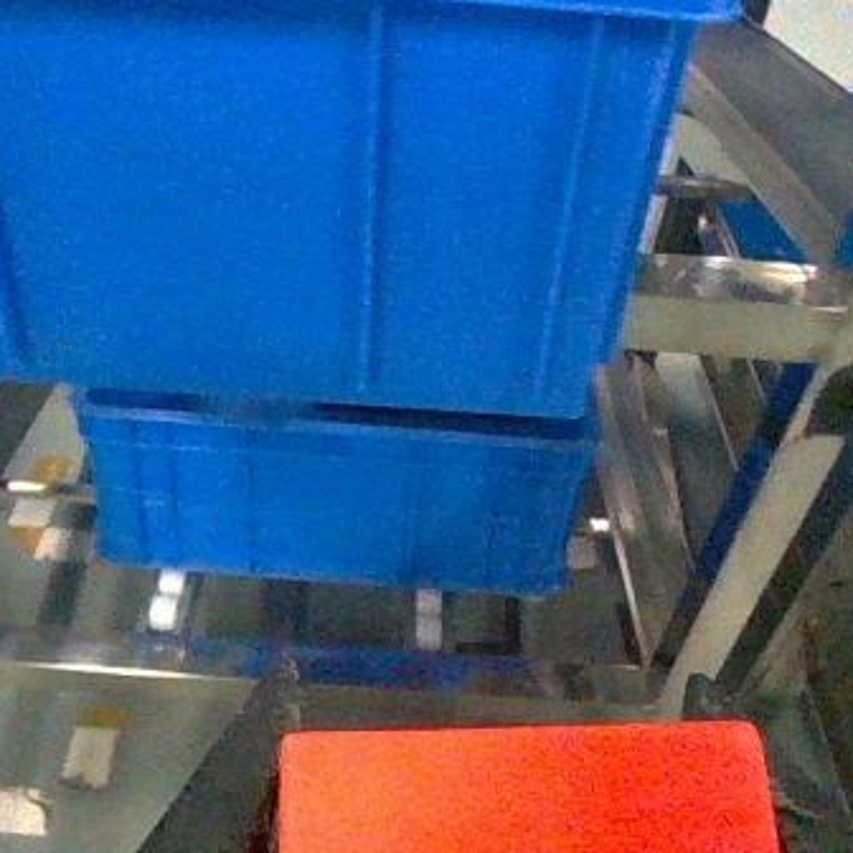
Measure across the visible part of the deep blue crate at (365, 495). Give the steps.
Physical size: about 39.4 cm
Opposite edges: (95, 480), (572, 508)
Size in pixels = sqrt((572 - 95)^2 + (508 - 480)^2) = 478 px
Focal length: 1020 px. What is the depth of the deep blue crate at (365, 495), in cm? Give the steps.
Depth = focal length * physical size / size in pixels = 1020 * 39.4 / 478 = 84.1 cm
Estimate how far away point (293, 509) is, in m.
0.852
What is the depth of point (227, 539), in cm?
87.6
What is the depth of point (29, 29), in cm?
31.0
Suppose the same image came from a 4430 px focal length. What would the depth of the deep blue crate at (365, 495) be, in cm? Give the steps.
Depth = focal length * physical size / size in pixels = 4430 * 39.4 / 478 = 365.2 cm
